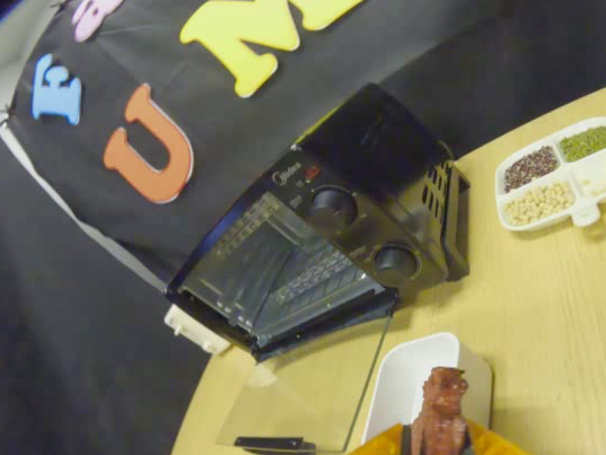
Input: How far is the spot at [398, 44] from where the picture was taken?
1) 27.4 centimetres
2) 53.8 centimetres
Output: 2
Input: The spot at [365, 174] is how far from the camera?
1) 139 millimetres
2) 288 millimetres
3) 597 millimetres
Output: 2
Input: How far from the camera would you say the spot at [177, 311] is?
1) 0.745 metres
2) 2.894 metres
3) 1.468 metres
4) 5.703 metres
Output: 1
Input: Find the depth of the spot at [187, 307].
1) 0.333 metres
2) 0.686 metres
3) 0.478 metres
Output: 3
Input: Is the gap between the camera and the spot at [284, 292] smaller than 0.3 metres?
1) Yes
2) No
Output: 2
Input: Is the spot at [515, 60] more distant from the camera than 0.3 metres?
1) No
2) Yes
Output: 2
